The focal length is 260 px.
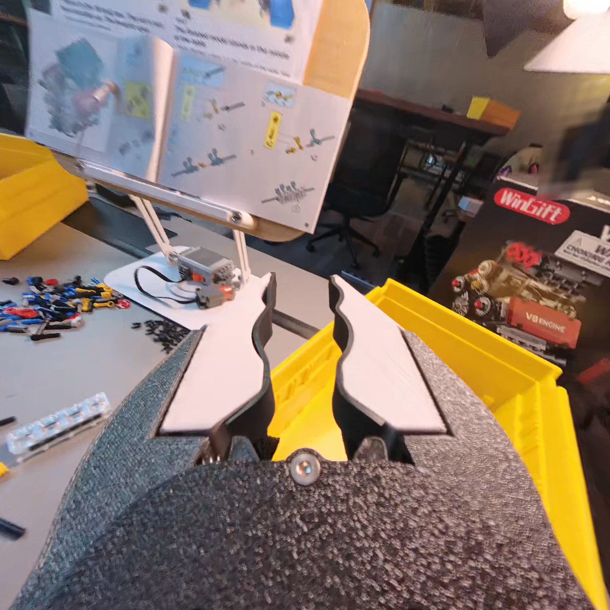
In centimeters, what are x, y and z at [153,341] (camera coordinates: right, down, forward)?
(-19.1, 4.6, 32.2)

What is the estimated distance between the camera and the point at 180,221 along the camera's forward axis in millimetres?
588

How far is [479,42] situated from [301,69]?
3.660m

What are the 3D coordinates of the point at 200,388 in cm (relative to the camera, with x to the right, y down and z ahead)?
(-3.0, 2.4, 7.3)

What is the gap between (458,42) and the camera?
8.368ft

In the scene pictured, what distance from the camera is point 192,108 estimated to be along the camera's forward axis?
0.257 meters

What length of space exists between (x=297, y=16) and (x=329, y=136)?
103 mm

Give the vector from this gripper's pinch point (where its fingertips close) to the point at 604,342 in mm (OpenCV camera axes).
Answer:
(320, 54, 120)

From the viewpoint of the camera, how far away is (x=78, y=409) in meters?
0.229

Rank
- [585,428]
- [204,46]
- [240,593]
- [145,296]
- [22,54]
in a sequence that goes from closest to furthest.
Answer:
1. [240,593]
2. [204,46]
3. [145,296]
4. [585,428]
5. [22,54]

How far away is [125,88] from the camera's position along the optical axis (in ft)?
0.876

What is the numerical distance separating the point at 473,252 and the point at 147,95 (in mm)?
414

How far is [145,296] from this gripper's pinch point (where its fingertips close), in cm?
32.4

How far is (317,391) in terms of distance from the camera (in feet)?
1.002

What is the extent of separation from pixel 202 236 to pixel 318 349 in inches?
16.98

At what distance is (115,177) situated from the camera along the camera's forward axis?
278 mm

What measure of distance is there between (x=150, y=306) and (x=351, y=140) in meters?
2.112

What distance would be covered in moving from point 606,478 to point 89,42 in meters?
1.943

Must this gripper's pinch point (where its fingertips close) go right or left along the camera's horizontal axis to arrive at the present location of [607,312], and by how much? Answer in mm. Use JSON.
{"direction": "right", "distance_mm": 312}

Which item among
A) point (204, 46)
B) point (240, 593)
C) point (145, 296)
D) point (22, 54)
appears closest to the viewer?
point (240, 593)

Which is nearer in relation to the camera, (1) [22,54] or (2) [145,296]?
(2) [145,296]

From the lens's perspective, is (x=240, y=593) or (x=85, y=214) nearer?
(x=240, y=593)

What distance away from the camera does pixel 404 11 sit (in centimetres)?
263.0

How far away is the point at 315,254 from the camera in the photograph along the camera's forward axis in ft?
6.688

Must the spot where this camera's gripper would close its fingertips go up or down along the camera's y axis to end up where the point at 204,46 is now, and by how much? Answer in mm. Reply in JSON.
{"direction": "up", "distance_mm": 238}

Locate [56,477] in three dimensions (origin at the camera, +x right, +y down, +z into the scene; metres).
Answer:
(-0.198, 0.138, 0.204)

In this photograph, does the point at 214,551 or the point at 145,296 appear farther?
the point at 145,296
